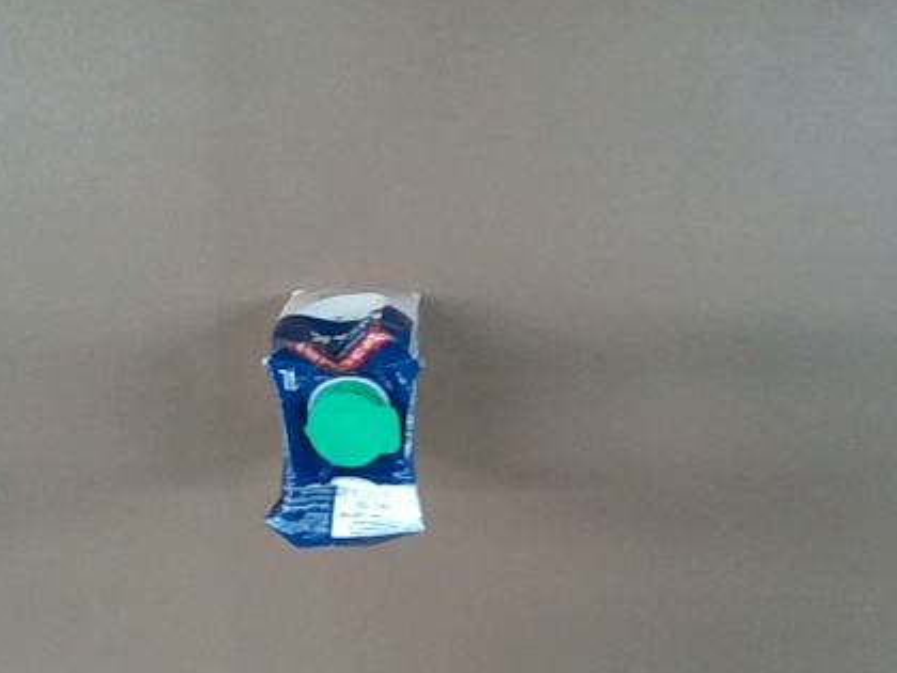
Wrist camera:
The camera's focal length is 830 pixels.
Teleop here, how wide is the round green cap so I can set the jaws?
3.4cm
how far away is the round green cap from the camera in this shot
30.5cm
